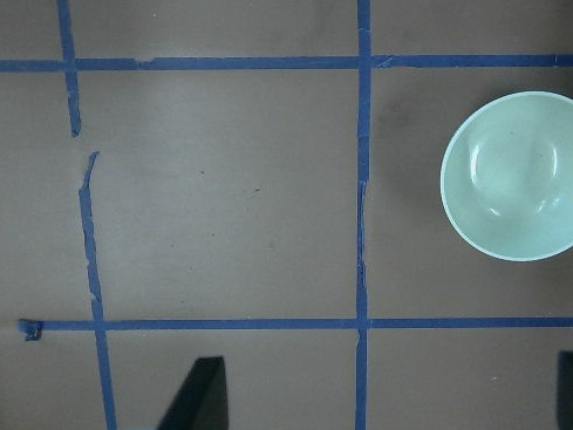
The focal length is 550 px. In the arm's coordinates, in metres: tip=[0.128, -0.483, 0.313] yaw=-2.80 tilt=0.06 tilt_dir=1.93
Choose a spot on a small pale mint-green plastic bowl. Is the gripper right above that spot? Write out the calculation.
Small pale mint-green plastic bowl: pixel (529, 164)
Going straight down, the gripper lands at: (362, 175)
Error right in the image: about 0.142 m
Error up in the image: about 0.007 m
Image right, in the arm's axes = (cos(yaw), sin(yaw)) = (cos(-2.80), sin(-2.80)) = (-0.942, -0.335)
Image up, in the arm's axes = (-sin(yaw), cos(yaw)) = (0.335, -0.942)
Move = error right * image right + error up * image up = 0.142 * (-0.942, -0.335) + 0.007 * (0.335, -0.942) = (-0.131, -0.054) m
Goal = tip + move = (0.128, -0.483) + (-0.131, -0.054) = (-0.003, -0.537) m
Distance to move = sqrt((-0.131)^2 + (-0.054)^2) = 0.142 m
Lined up (within 0.02 m)? 0.142 >= 0.02, so no
